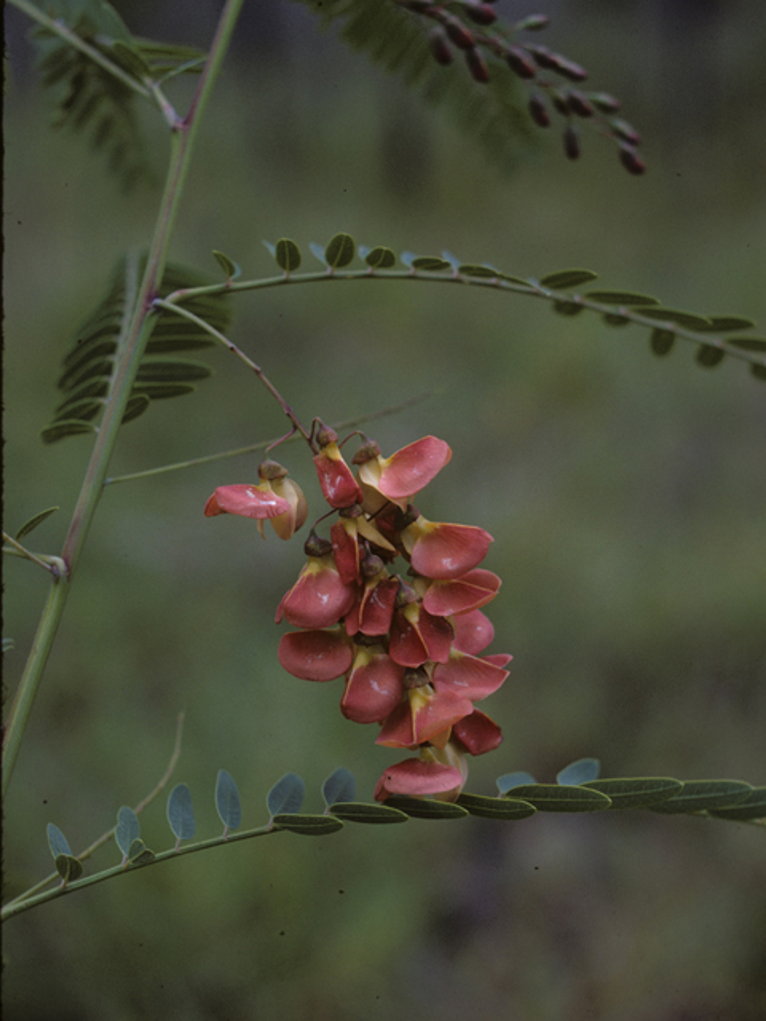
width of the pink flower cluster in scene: 0.044 meters.
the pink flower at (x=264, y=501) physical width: 0.015 meters.
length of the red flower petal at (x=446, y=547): 0.016 meters.
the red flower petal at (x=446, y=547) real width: 0.010 meters.
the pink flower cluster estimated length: 0.077 meters.
